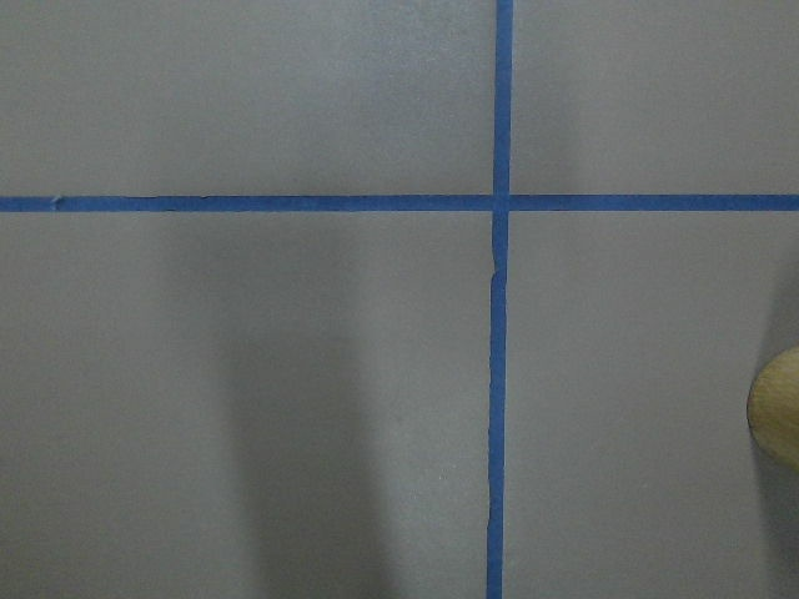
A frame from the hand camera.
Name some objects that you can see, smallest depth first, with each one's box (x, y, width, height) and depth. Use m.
- blue tape: [511, 195, 288, 16]; 0.360 m
- blue tape: [0, 195, 493, 17]; 0.365 m
- blue tape: [486, 0, 27, 599]; 0.367 m

